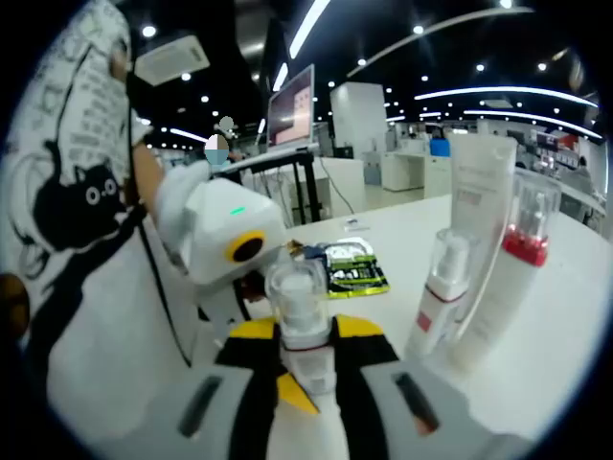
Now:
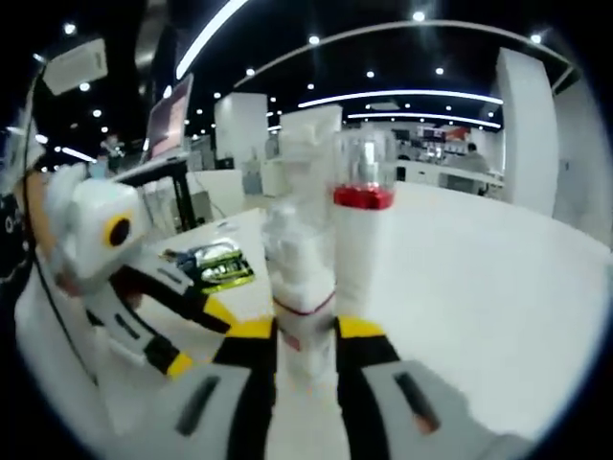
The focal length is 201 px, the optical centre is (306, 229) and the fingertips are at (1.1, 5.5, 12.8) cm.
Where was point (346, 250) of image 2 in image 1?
[498, 296]
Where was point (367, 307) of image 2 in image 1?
[494, 348]
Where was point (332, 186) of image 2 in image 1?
[502, 230]
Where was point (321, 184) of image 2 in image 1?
[490, 222]
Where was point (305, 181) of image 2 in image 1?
[474, 214]
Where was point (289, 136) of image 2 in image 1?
[463, 161]
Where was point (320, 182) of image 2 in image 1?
[489, 220]
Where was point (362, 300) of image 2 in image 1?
[492, 342]
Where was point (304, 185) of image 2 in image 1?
[473, 218]
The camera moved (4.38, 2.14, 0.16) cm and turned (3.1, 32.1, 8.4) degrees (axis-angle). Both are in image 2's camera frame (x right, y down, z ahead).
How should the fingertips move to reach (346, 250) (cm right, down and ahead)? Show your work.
In image 1: (498, 296)
Lens distortion: too large to triangulate
Estimated depth ~ 13.4 cm
Right of the camera = (x - centre x) * depth / focal length = (346 - 306) * 13.4 / 201 = 2.7 cm
Down from the camera = (y - centre y) * depth / focal length = (250 - 229) * 13.4 / 201 = 1.4 cm
Offset = (right, down, depth) - fingertips = (2.7, 1.4, 13.4) - (1.1, 5.5, 12.8) = (1.6, -4.1, 0.6) cm
Between the fingers? no
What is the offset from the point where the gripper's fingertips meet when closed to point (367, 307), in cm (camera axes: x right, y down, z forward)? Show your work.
In image 1: (494, 348)
Lens distortion: too large to triangulate
Estimated depth ~ 14.2 cm
Right of the camera ~ 4.7 cm
Down from the camera ~ 6.0 cm
Offset = (right, down, depth) - fingertips = (4.7, 6.0, 14.2) - (1.1, 5.5, 12.8) = (3.6, 0.5, 1.4) cm
Between the fingers? maybe
